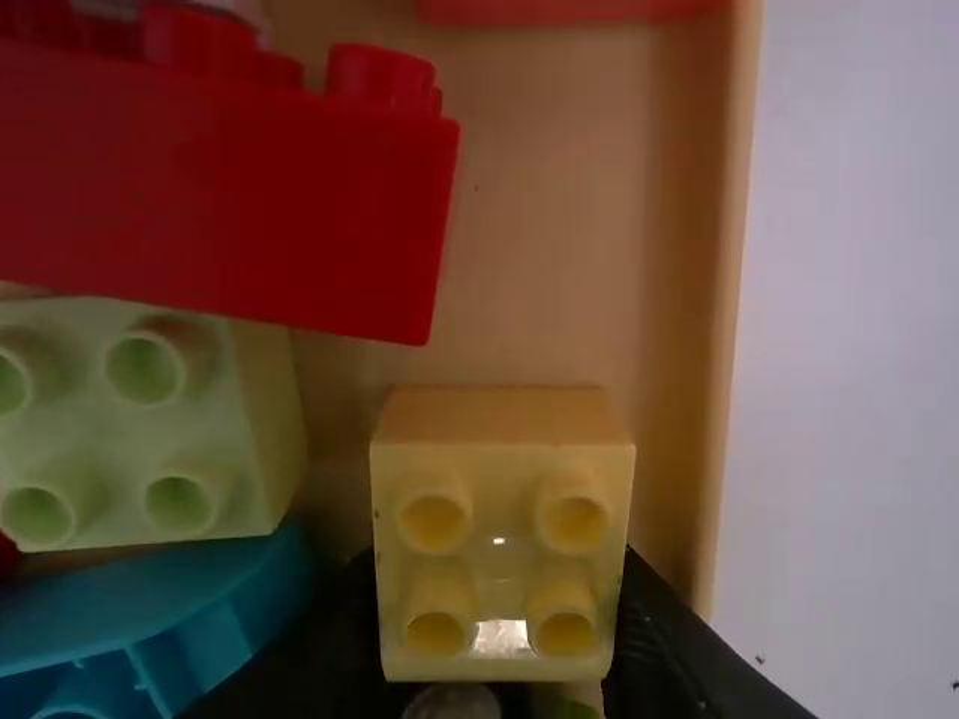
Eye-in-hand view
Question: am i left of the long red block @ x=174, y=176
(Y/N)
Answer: N

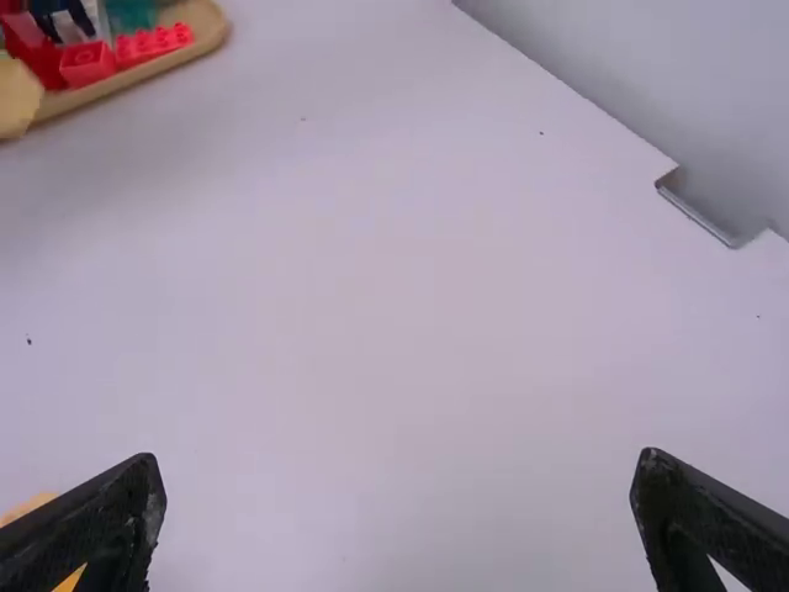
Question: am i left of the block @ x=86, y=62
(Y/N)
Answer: N

